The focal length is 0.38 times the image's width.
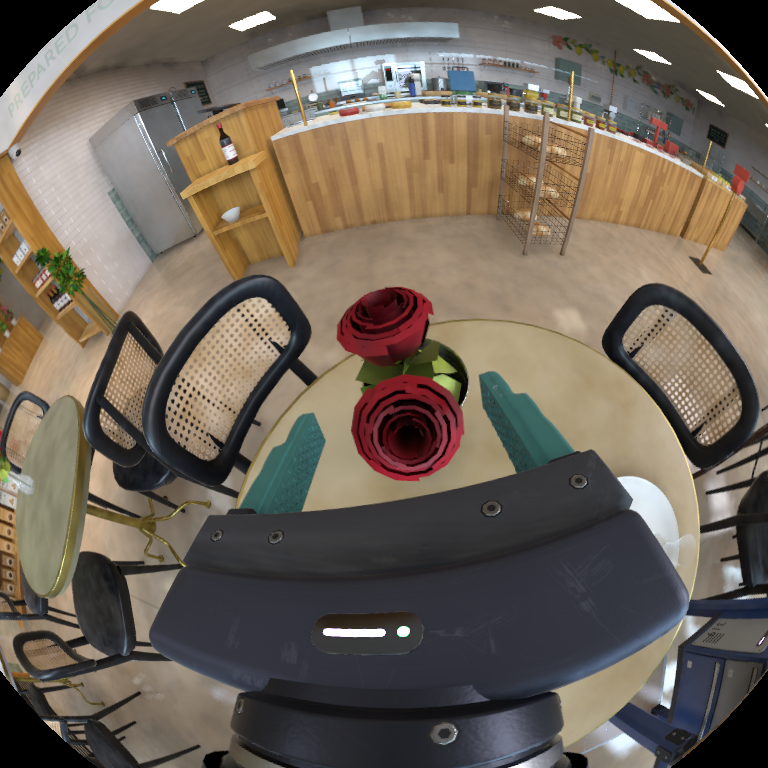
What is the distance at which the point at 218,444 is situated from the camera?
51.6 cm

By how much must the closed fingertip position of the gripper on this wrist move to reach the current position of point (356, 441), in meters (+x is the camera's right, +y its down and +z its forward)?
(-0.023, 0.020, 0.013)

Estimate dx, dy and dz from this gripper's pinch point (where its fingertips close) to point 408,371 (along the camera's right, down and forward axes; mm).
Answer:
(10, -23, 58)

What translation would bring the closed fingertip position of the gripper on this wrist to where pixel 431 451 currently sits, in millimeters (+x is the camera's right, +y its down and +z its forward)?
(18, 22, -2)

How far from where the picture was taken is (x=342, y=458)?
34.5cm

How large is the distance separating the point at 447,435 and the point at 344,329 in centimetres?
9.0

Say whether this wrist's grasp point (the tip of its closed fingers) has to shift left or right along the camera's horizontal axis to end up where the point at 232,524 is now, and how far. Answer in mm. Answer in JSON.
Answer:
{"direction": "left", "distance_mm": 50}

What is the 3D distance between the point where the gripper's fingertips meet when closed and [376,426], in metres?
0.01

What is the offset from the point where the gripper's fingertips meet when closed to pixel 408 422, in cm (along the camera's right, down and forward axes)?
(0.6, 0.7, 0.0)

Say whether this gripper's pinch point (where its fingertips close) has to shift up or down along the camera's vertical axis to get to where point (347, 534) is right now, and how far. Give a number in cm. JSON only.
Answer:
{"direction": "down", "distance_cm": 1.9}

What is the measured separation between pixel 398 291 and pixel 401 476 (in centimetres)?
11.4

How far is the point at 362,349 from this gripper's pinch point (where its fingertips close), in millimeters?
41

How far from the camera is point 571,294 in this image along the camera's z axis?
142.6 centimetres

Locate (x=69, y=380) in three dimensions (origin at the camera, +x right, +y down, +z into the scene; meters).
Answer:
(-3.500, -0.039, 1.830)

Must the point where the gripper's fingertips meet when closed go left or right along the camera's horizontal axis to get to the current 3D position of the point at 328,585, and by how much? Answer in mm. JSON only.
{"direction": "left", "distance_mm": 18}

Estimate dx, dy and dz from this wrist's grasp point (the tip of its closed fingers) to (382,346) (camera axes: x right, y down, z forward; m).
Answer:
(-0.008, -0.035, 0.009)

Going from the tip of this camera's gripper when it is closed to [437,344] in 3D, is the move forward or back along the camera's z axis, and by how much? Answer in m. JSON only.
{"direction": "forward", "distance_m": 0.037}

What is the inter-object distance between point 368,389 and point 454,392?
0.09 meters

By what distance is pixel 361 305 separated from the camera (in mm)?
177

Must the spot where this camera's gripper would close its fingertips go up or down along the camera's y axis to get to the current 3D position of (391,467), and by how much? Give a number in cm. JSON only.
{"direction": "down", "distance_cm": 3.4}
